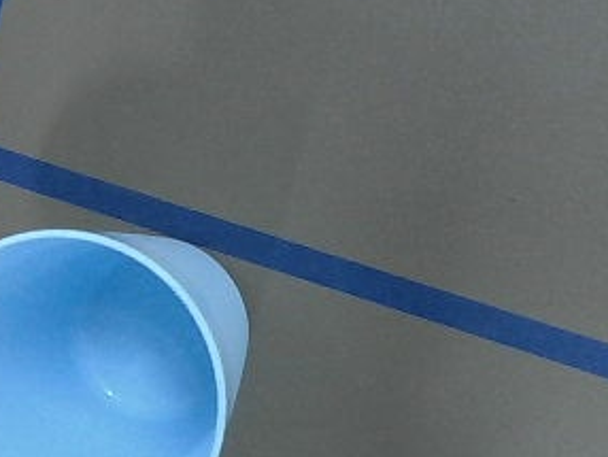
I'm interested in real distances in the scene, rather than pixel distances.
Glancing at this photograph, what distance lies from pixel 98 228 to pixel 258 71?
0.227ft

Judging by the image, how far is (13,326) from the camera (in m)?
0.28

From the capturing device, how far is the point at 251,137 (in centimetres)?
29.8

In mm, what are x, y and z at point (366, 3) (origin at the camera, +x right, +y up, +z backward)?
(19, 68, -290)

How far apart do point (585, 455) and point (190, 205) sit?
139 millimetres

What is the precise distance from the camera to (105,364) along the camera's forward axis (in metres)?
0.31

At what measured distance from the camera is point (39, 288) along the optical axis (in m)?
0.28

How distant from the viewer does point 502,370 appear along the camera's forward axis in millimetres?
295

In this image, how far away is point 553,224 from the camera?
28.9cm

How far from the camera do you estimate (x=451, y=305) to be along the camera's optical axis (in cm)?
29.5

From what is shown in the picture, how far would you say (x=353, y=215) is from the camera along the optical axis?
0.30 metres

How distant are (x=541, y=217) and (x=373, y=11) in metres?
0.08

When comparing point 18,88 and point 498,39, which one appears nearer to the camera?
point 498,39

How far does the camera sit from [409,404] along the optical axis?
29.9 cm

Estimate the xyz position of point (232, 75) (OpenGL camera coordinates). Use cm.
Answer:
(-2.2, 4.7, -29.7)

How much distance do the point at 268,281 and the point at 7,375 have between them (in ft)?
0.26

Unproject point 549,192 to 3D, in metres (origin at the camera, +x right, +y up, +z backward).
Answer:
(0.073, 0.011, -0.288)

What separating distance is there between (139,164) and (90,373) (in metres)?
0.07

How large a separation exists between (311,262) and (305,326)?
1.9cm
